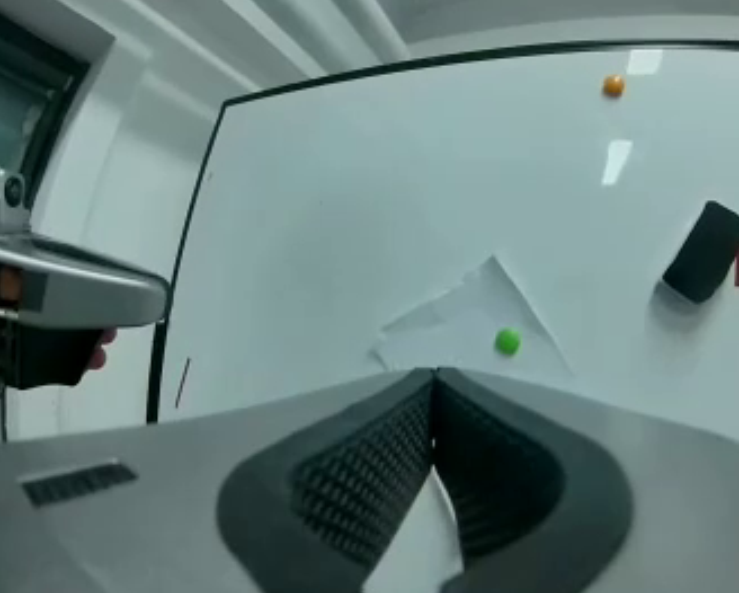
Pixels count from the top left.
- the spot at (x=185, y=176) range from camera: 943 mm.
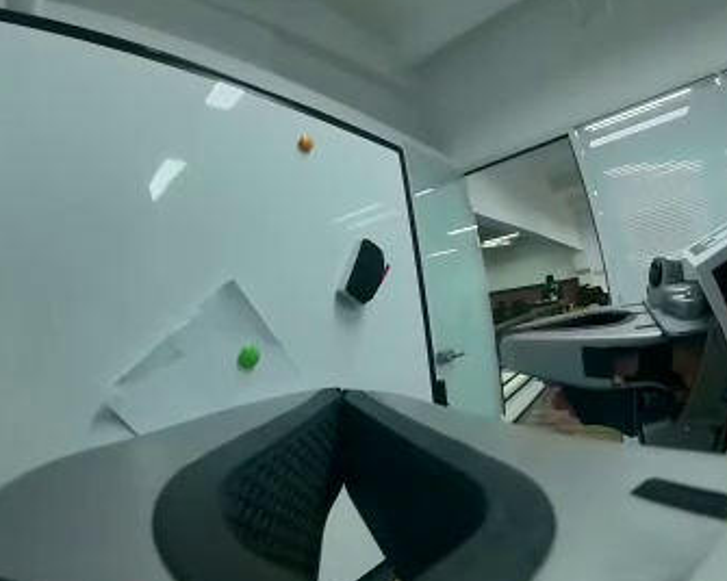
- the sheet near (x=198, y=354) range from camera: 386 mm.
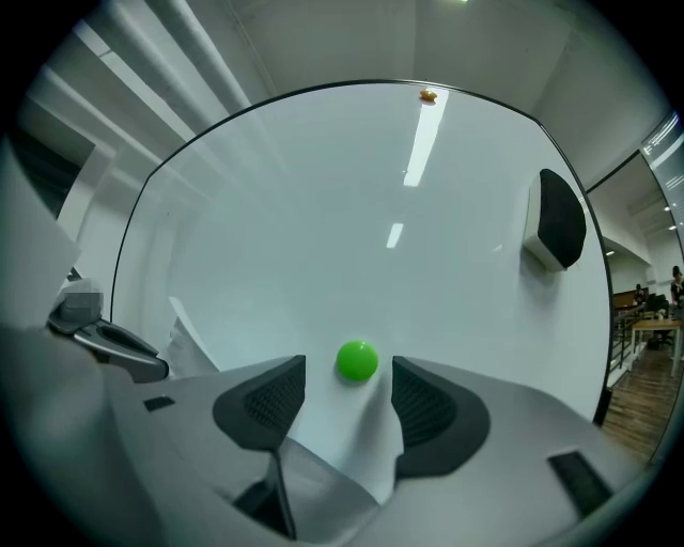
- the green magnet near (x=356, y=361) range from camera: 110 mm.
